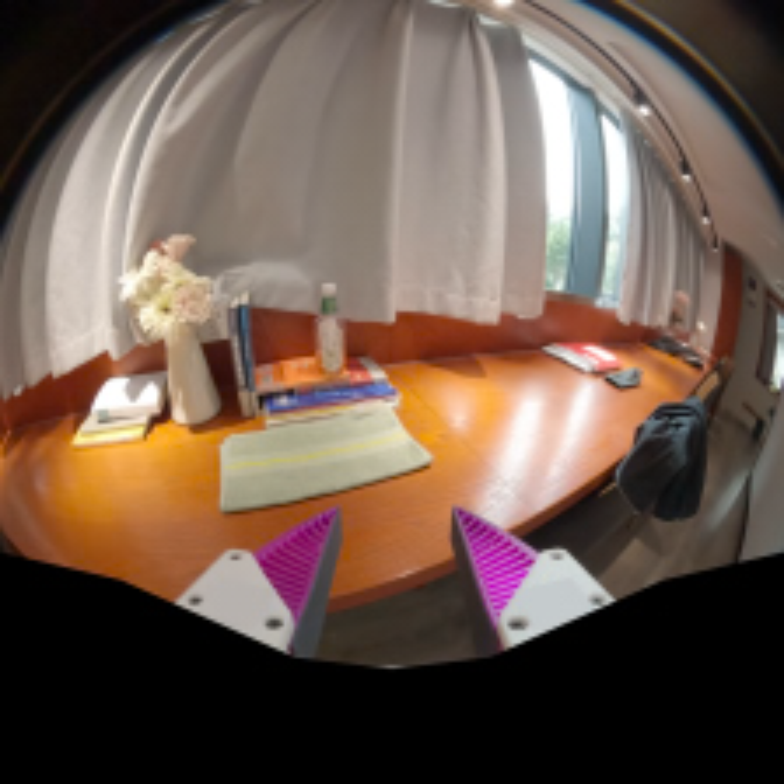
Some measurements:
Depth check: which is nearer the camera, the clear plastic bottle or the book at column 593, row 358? The clear plastic bottle
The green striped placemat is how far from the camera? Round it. 19 inches
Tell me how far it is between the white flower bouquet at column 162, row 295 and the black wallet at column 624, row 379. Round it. 53 inches
